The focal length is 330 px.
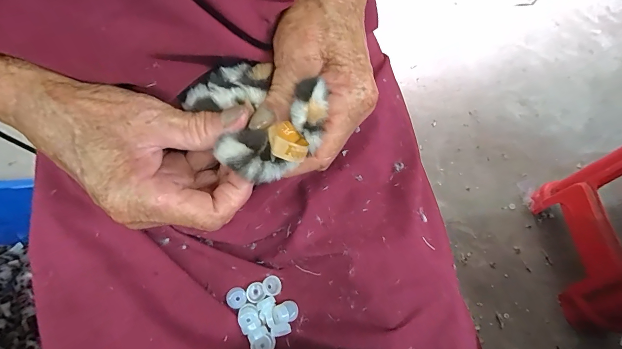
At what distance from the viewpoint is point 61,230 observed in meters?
0.251

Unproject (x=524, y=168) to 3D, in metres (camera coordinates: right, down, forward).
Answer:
(0.674, -0.019, 1.009)

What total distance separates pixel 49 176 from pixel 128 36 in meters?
0.186

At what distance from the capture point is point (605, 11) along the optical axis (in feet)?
4.864

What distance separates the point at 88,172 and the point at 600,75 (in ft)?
5.593

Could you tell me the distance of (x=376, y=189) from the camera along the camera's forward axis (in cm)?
26.7

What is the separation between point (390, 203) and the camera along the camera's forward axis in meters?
0.259

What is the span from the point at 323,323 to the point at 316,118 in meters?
0.170

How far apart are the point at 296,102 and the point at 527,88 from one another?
1.313 metres

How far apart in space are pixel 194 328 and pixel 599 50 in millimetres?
1770

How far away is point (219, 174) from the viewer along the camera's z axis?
0.218m

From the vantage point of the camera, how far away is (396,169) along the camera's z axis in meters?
0.273

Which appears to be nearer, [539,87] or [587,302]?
[587,302]

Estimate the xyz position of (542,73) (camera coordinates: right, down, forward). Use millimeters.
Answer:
(875, -380, 1200)

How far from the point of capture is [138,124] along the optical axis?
170mm

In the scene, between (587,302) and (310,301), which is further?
(587,302)

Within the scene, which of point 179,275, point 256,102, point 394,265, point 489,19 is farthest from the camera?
point 489,19

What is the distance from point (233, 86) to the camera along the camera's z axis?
0.195 metres

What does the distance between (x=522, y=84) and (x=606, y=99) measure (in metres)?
0.303

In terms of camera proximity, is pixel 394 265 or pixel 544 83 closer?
pixel 394 265

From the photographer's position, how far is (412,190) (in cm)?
26.2

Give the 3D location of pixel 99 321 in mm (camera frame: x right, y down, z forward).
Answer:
(-145, 101, 229)

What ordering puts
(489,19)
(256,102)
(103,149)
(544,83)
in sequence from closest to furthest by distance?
(103,149) → (256,102) → (544,83) → (489,19)
